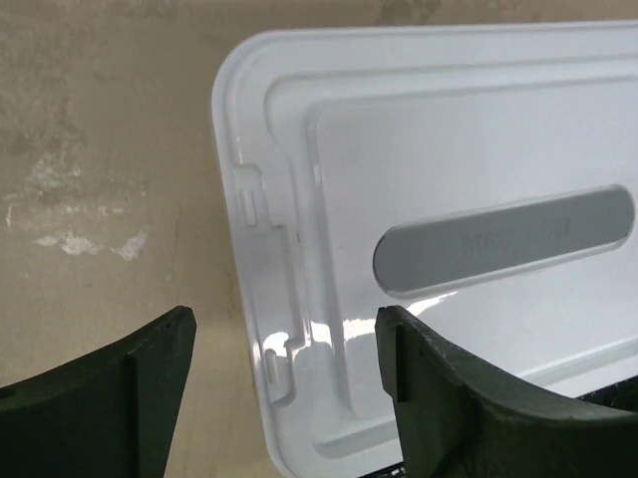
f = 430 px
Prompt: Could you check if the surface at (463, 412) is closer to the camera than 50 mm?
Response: Nope.

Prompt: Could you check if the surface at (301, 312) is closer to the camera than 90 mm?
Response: Nope.

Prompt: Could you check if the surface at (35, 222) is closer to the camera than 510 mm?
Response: Yep.

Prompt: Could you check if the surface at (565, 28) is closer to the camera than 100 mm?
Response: Nope.

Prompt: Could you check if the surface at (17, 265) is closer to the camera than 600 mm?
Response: Yep.

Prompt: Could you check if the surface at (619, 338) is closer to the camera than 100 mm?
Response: Nope.

